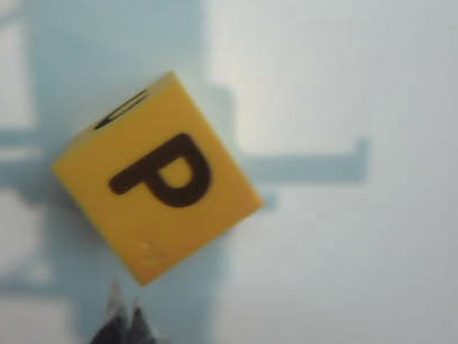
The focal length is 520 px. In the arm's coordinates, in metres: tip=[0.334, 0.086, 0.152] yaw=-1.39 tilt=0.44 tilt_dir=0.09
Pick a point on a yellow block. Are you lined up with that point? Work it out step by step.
Yellow block: at (150, 172)
Going straight down, the gripper lands at: (142, 208)
Error right in the picture: about 0.002 m
Error up in the picture: about 0.012 m
Picture right, in the arm's axes = (cos(yaw), sin(yaw)) = (cos(-1.39), sin(-1.39)) = (0.180, -0.984)
Picture up, in the arm's axes = (-sin(yaw), cos(yaw)) = (0.984, 0.180)
Move = error right * picture right + error up * picture up = 0.002 * (0.180, -0.984) + 0.012 * (0.984, 0.180) = (0.012, 0.000) m
Target = tip + move = (0.334, 0.086) + (0.012, 0.000) = (0.346, 0.086) m
Distance to move = sqrt(0.012^2 + 0.000^2) = 0.012 m
Lined up (within 0.02 m)? 0.012 < 0.02, so yes
